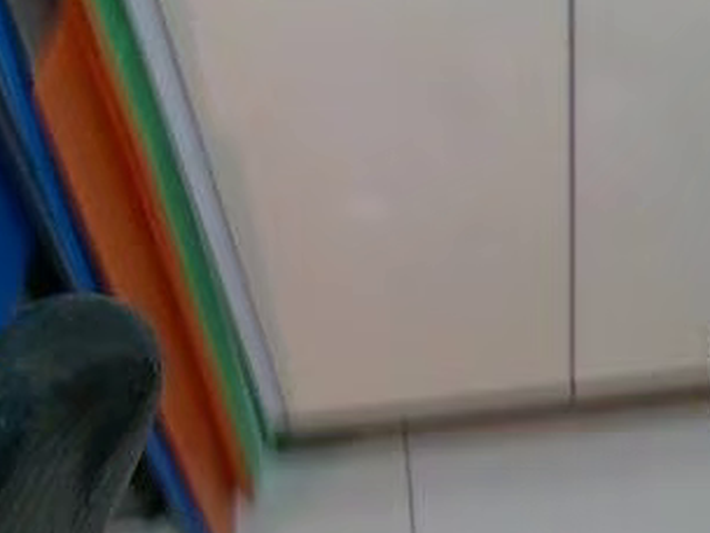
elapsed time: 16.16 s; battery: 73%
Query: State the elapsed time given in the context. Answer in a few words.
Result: 16.16 s
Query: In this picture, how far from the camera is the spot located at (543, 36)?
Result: Roughly 64.6cm.
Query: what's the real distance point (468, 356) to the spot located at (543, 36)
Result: 31.4cm
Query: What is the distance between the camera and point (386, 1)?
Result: It's about 62.7cm away.
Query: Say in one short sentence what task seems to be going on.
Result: The gripper seems to be reaching towards some coloured boards or sheets, perhaps to pick one out.
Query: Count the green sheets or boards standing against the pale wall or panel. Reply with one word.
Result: One
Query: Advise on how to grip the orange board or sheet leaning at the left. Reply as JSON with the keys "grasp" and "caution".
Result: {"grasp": "pinch it by an exposed edge", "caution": "avoid dragging the neighbouring sheets along with it"}
